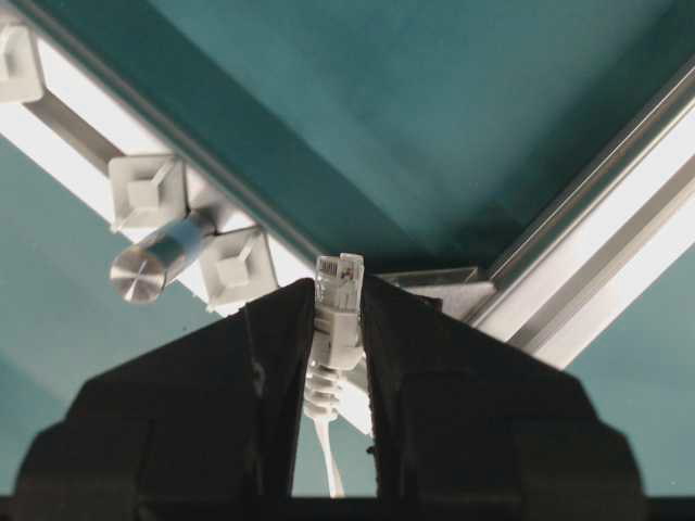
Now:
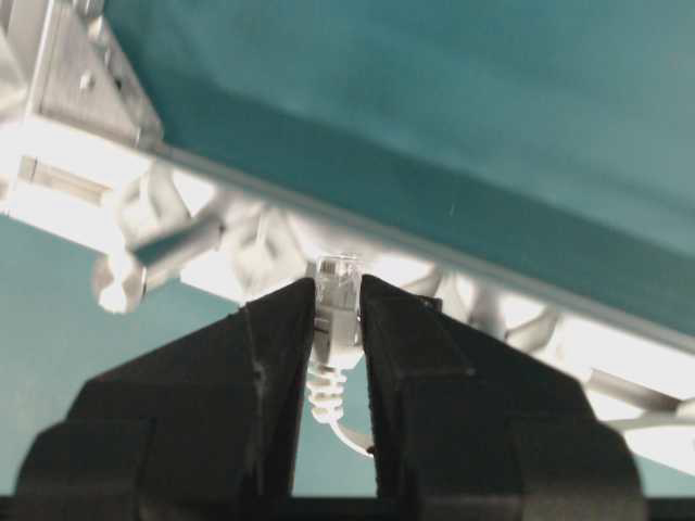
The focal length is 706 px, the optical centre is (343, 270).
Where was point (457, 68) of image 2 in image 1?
out of view
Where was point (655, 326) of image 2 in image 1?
[145, 107]
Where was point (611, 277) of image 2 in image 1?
[136, 58]
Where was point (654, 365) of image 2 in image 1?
[100, 118]
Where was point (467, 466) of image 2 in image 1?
on the gripper
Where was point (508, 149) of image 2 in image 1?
out of view
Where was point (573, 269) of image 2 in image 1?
[104, 37]
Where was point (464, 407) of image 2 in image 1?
on the gripper
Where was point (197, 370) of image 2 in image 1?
on the gripper
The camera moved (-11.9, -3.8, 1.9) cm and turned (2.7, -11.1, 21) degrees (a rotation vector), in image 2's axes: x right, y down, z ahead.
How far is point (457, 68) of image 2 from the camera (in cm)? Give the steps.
Match in image 1: out of view, so can't triangulate
Estimated depth ≈ 20.5 cm
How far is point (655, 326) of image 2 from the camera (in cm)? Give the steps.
Match in image 1: (145, 107)
Lens distortion: small
Corrected for the turn = (145, 107) rotated by (-2.7, 11.1, -21) degrees = (248, 200)
Parallax in x = 248 - 655 = -407 px
Pixels from centre = 248 - 343 = -95 px
Depth = (focal length · move right - pixels from centre · move ahead) / parallax = (706 · (-11.9) - (-95) · 1.9) / (-407) = (-8401.4 - (-180.5)) / (-407) = -8220.9 / (-407) = 20.2 cm
